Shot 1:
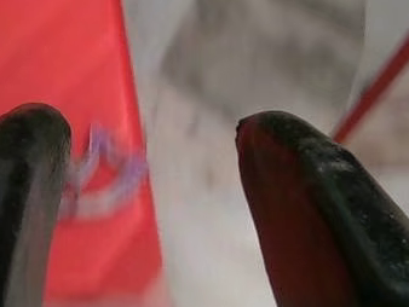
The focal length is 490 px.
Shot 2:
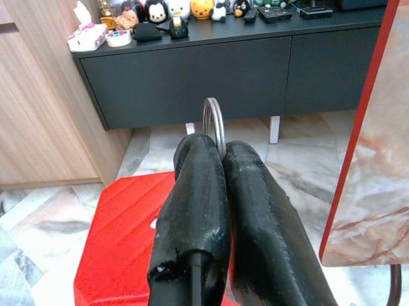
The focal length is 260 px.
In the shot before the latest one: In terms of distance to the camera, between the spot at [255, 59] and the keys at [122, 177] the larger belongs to the spot at [255, 59].
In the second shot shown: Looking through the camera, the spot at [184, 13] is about 113.1cm away.
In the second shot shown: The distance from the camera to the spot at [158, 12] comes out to 112.8cm.
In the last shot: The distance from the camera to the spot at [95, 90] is 103.7cm.
